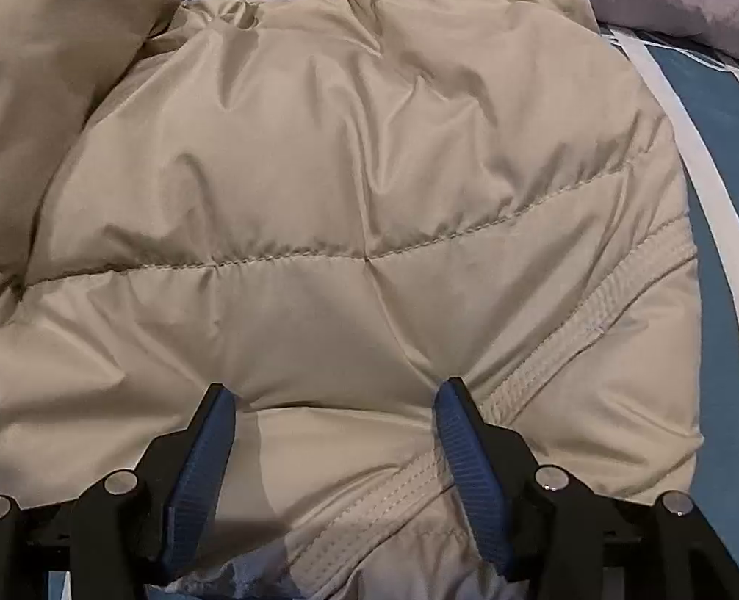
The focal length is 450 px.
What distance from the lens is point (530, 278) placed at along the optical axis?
118 millimetres

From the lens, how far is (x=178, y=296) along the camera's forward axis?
4.61 inches

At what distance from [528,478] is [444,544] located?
3.6cm

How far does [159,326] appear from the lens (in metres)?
0.116

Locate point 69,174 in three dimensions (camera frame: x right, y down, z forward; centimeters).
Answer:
(-9.7, -4.0, 12.1)

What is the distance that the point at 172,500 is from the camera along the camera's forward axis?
0.069m

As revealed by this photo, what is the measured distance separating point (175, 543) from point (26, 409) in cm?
7.5

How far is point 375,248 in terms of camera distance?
12.0 centimetres

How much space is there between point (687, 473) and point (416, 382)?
8.4 centimetres

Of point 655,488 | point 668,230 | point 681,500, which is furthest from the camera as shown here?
point 668,230

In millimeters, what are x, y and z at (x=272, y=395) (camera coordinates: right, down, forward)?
(-27, 27, 123)

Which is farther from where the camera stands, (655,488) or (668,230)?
(668,230)

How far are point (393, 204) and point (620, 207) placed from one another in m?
0.069

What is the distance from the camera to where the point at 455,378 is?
0.113 meters

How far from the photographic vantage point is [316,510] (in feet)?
0.345

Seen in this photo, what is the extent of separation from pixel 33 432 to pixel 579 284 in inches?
6.32

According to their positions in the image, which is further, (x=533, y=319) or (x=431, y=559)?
(x=533, y=319)

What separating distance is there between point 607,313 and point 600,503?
0.196ft

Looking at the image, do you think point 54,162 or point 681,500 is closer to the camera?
point 681,500

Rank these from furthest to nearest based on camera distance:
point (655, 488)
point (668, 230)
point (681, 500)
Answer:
point (668, 230), point (655, 488), point (681, 500)

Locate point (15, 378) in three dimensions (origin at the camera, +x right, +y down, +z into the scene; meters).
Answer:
(-0.100, 0.024, 0.099)

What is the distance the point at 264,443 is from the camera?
0.376ft

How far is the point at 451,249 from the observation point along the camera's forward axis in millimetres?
119
